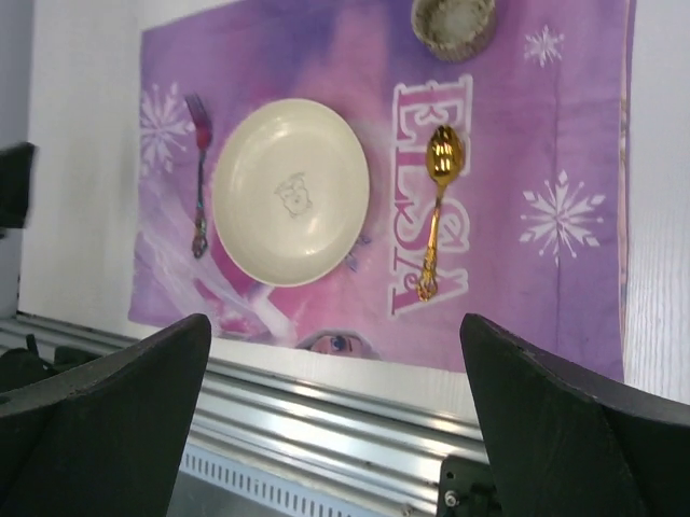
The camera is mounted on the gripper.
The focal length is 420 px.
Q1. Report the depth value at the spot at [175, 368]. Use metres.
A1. around 0.118 m

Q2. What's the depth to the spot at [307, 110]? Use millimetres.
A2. around 440 mm

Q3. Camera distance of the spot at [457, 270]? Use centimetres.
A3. around 39.6 cm

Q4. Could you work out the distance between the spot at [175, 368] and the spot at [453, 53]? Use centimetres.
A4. around 37.6 cm

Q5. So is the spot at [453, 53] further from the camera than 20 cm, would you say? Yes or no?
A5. yes

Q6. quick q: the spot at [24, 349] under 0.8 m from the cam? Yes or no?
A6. yes

